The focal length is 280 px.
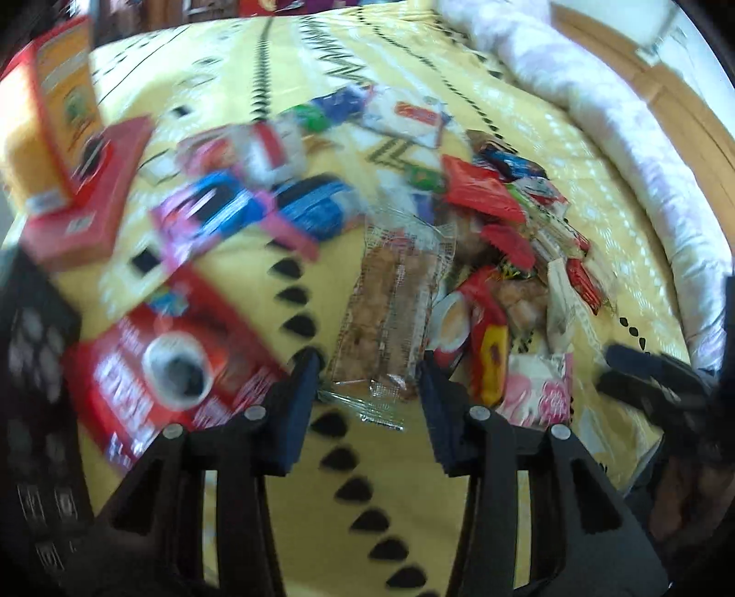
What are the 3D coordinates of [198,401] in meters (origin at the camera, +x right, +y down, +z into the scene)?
(-0.071, 0.048, 0.101)

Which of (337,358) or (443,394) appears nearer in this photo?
(443,394)

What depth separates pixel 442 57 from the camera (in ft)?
1.626

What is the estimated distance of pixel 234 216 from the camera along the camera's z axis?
0.145m

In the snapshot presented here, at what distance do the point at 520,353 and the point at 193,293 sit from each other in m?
0.188

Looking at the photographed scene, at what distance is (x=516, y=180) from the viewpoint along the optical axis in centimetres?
25.7

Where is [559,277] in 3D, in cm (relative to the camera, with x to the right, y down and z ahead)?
(13.8, -1.0, 16.2)

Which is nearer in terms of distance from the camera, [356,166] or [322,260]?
[322,260]

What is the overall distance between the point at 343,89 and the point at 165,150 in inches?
8.63

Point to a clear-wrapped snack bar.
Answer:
(386, 317)

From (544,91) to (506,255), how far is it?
0.597 m

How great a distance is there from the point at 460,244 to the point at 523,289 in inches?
2.13

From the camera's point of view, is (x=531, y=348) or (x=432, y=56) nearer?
(x=531, y=348)

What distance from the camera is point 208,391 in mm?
105

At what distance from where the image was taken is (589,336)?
191mm

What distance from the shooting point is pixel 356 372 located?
104 millimetres

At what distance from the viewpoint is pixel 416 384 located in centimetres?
10.1

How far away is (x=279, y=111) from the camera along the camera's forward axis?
0.239m
